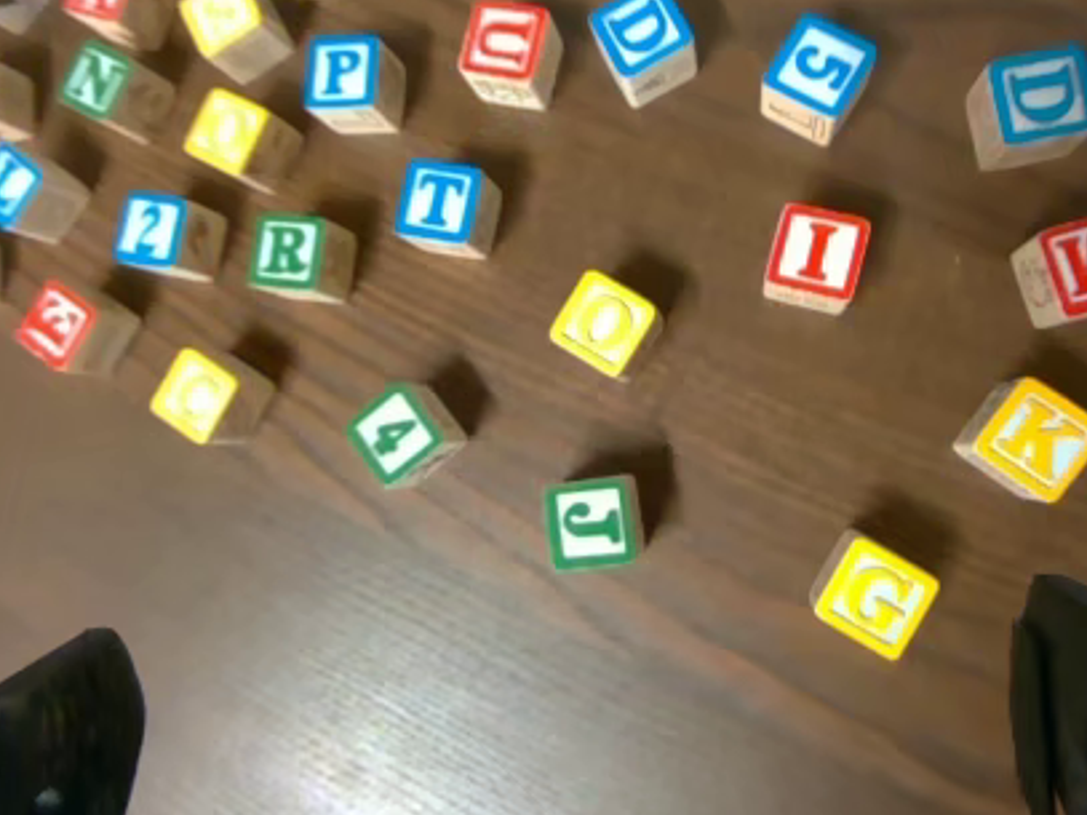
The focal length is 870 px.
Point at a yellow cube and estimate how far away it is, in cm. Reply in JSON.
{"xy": [872, 591], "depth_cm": 28.5}
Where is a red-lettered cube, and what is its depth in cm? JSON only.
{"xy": [813, 268], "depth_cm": 29.8}
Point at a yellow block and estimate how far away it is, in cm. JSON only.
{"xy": [196, 391], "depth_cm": 34.7}
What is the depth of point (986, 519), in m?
0.30
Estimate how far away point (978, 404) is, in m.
0.31
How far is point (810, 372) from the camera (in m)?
0.32
